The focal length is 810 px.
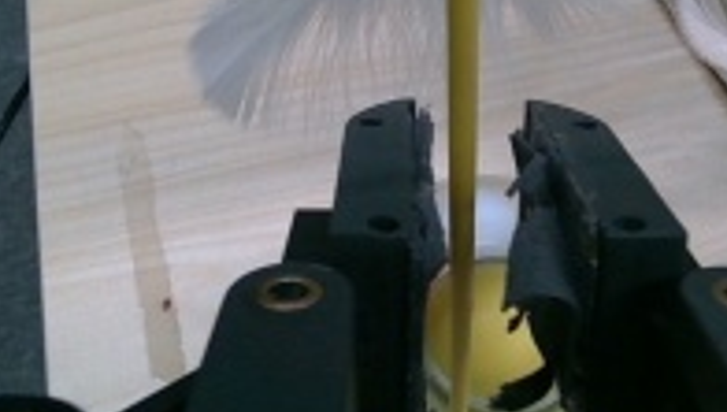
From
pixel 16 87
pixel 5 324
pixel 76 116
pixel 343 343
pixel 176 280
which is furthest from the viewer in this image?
pixel 16 87

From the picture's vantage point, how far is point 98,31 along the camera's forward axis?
29.3cm

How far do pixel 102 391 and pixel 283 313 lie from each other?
0.579 feet

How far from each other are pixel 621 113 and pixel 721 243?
55mm

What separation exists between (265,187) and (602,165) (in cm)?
17.9

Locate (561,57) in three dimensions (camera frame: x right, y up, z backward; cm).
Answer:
(7.2, 5.3, -28.4)

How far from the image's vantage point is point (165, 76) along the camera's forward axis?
0.283 metres

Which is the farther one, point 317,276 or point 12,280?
point 12,280

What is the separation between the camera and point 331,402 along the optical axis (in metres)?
0.060

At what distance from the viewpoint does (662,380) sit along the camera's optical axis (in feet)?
0.260

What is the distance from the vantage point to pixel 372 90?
10.96 inches

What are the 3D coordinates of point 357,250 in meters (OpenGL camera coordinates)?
(0.000, -0.004, -0.082)

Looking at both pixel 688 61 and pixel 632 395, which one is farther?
pixel 688 61

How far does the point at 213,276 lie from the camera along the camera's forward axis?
0.246 m

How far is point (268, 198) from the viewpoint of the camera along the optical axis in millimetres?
258

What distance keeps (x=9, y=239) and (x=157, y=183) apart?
78.0 centimetres

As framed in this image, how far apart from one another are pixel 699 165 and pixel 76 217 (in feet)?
0.660

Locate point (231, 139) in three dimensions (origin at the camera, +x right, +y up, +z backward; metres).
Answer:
(-0.044, 0.023, -0.270)

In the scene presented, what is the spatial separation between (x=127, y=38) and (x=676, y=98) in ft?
0.645

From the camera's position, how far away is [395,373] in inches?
3.37

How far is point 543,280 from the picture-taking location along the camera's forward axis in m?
0.086

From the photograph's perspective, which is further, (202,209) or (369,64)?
(369,64)

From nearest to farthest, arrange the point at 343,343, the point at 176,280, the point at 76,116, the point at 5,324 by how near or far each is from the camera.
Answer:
the point at 343,343
the point at 176,280
the point at 76,116
the point at 5,324
